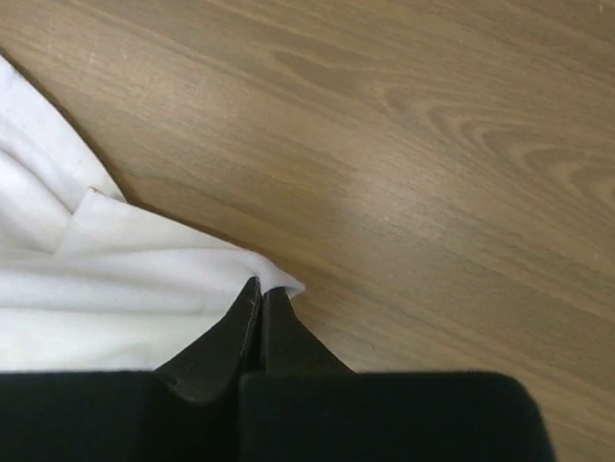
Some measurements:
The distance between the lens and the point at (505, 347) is 24.5 cm.
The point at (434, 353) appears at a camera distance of 24.6 cm.
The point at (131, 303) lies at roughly 22.7 cm from the camera.
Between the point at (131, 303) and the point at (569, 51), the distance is 24.0 cm.
